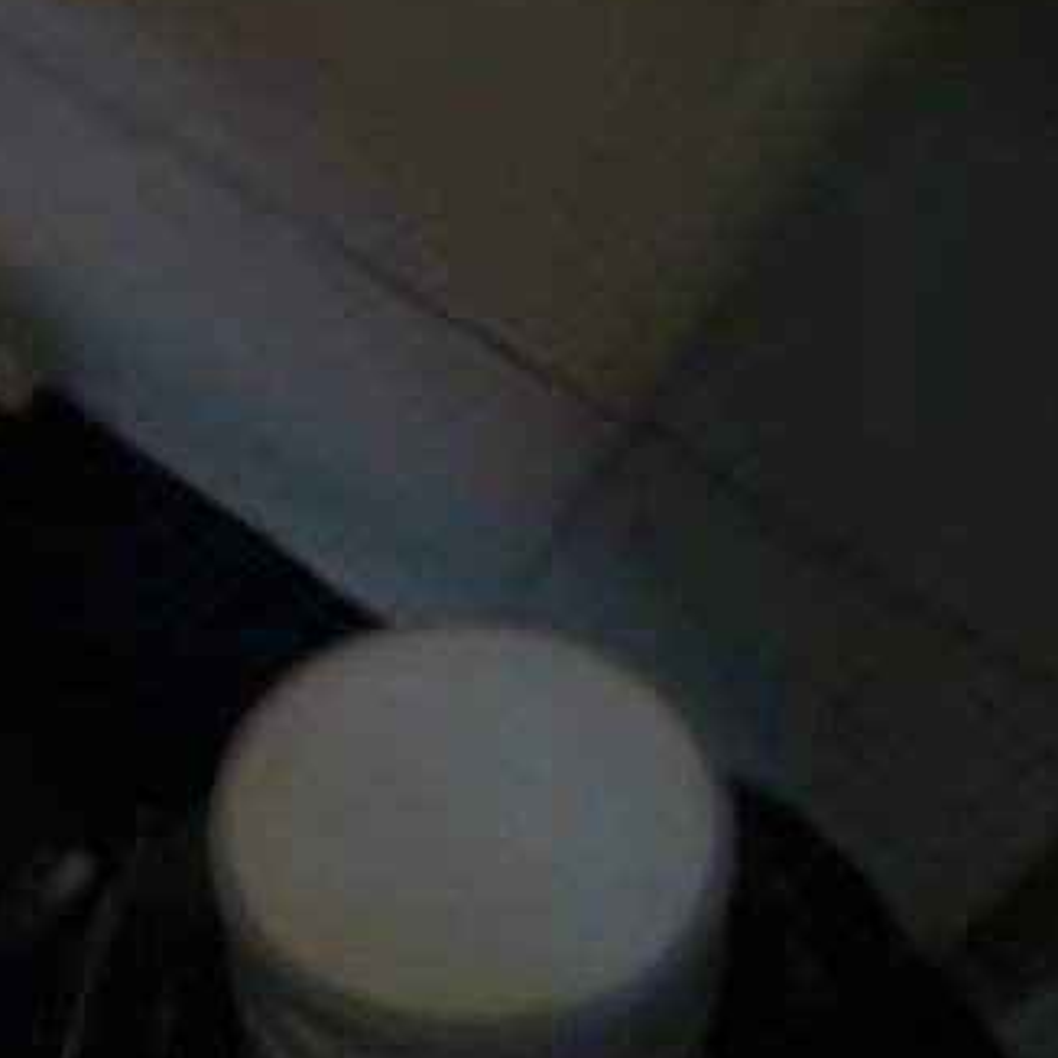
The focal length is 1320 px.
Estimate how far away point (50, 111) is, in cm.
84.6
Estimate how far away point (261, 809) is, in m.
0.077
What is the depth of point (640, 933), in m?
0.071
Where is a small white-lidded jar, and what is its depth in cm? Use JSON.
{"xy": [478, 829], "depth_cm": 7.6}
